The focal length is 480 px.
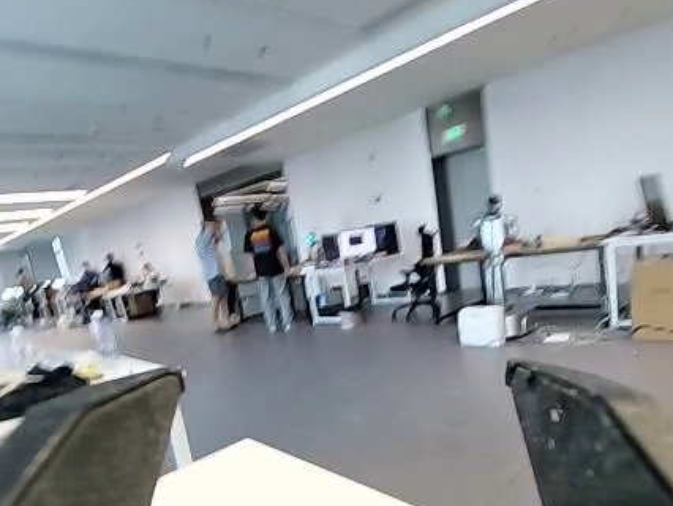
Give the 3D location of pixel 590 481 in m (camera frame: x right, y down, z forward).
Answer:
(0.038, 0.034, 0.066)

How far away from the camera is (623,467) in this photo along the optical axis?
0.06 meters

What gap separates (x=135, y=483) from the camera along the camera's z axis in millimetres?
75

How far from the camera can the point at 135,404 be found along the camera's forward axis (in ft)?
0.26

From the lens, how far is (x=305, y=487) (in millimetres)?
640

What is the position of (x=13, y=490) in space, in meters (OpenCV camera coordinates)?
(-0.038, 0.028, 0.055)

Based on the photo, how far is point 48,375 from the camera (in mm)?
1275

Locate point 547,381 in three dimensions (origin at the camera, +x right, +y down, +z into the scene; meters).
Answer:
(0.038, 0.023, 0.082)

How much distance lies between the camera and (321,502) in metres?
0.60

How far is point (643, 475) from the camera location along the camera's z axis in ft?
0.18

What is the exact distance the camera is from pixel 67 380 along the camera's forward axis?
50.91 inches

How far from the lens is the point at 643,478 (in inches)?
2.21
